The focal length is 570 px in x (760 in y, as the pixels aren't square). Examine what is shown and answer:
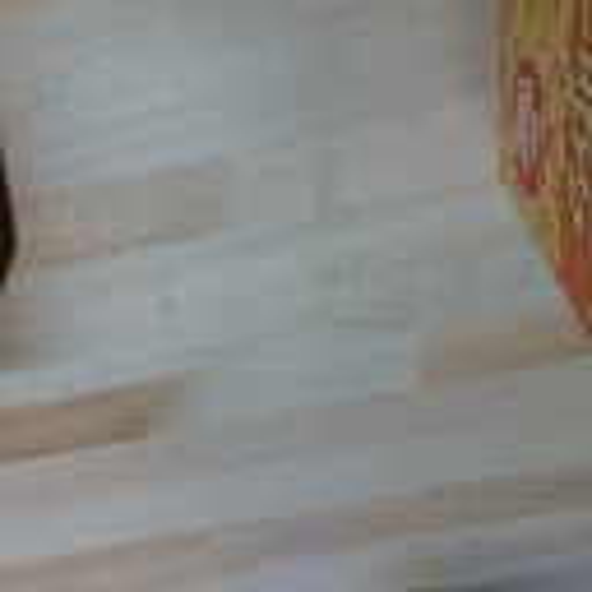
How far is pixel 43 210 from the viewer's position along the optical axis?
1.068 feet

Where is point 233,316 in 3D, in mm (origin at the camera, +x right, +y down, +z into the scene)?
(-39, 10, 355)

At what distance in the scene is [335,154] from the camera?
12.56 inches

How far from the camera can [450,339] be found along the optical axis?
369 millimetres

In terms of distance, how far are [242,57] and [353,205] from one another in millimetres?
87

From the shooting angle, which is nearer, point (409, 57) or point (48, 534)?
point (409, 57)

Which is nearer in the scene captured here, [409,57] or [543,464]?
[409,57]

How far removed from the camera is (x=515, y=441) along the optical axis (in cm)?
40.5

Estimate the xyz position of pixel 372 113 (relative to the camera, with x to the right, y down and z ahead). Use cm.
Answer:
(4.1, -7.4, 31.1)

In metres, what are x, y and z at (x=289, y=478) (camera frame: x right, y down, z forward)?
(-0.006, 0.098, 0.408)

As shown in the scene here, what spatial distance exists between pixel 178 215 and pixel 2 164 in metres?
0.096

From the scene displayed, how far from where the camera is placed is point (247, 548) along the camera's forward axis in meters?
0.435

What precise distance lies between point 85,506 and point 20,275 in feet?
0.460

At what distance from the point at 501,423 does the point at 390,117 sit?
7.33 inches

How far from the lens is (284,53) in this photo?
0.299 metres

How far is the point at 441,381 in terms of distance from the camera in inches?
15.02

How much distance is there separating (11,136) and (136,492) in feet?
0.650

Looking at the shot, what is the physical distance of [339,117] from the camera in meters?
0.312

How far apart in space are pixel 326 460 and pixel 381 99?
193 millimetres

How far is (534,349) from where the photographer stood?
37.5 centimetres
